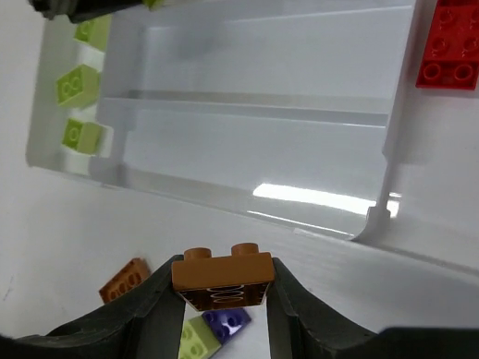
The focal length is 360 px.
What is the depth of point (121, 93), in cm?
35.7
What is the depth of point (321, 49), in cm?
26.5
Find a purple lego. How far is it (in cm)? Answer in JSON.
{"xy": [225, 322], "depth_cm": 29.7}
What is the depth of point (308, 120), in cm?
27.0
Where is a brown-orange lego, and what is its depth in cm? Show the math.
Location: (235, 281)
Edge pixels: (172, 282), (274, 272)
Span in the image = √((274 - 172)² + (282 - 272)²) = 102 px
Physical span ≈ 3.4 cm
Depth = focal length × physical span / span in the image = 360 × 3.4 / 102 = 12.0 cm
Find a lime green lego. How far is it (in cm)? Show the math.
Location: (77, 87)
Edge pixels: (78, 66), (78, 106)
Span in the image = 106 - 66 = 40 px
Physical span ≈ 4.1 cm
Depth = focal length × physical span / span in the image = 360 × 4.1 / 40 = 36.9 cm
